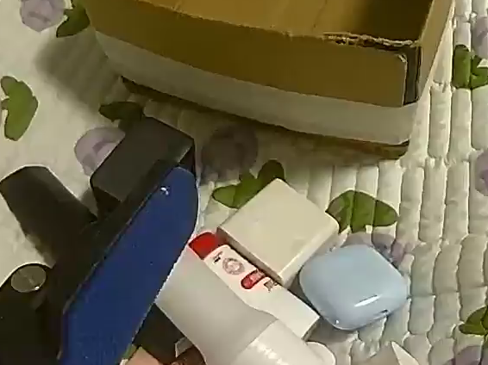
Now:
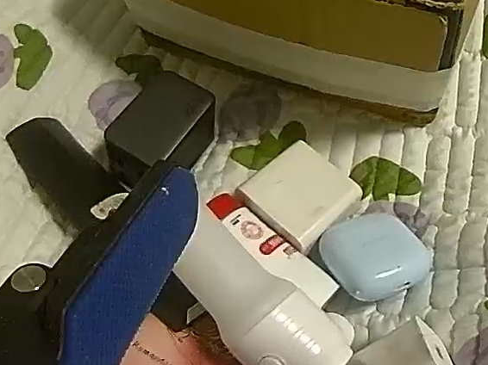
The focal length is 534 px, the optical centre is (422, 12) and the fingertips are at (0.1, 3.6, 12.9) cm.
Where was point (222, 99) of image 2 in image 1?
[202, 142]
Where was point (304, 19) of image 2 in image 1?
[273, 63]
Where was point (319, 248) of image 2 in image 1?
[299, 280]
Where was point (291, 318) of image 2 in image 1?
[272, 348]
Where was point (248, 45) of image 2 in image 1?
[223, 89]
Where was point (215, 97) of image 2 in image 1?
[195, 140]
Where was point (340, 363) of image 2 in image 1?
out of view
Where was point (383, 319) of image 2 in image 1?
[364, 346]
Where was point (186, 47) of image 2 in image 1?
[165, 93]
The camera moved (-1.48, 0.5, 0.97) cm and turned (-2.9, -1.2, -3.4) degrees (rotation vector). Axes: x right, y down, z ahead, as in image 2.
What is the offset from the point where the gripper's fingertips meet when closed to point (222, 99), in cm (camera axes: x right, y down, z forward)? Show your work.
Match in image 1: (202, 142)
Lens distortion: too large to triangulate
Estimated depth ≈ 32.1 cm
Right of the camera ≈ -12.8 cm
Down from the camera ≈ 5.5 cm
From the fingertips = (right, down, depth) - fingertips = (-12.8, 5.5, 32.1) - (0.1, 3.6, 12.9) = (-12.9, 1.9, 19.2) cm
If I closed now, would that point be between the fingertips? no
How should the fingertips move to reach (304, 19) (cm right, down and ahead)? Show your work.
Match in image 1: (273, 63)
Lens distortion: too large to triangulate
Estimated depth ≈ 26.0 cm
Right of the camera = (x - centre x) × depth / focal length = (304 - 422) × 26.0 / 534 = -5.7 cm
Down from the camera = (y - centre y) × depth / focal length = (19 - 12) × 26.0 / 534 = 0.3 cm
From the fingertips = (right, down, depth) - fingertips = (-5.7, 0.3, 26.0) - (0.1, 3.6, 12.9) = (-5.8, -3.3, 13.1) cm
If I closed now, would that point be between the fingertips? no
